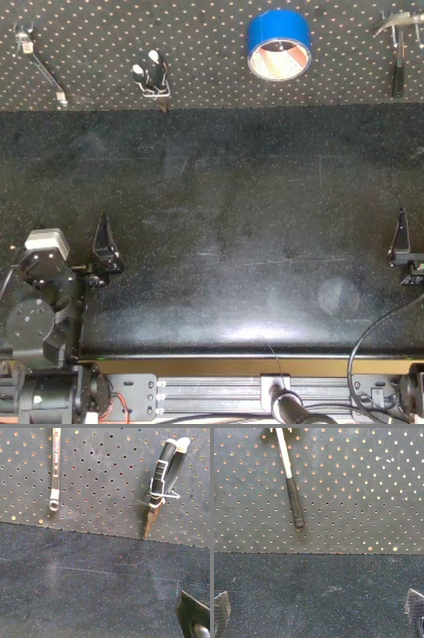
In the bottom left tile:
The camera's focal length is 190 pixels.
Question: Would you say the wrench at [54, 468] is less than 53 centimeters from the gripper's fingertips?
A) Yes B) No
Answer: A) Yes

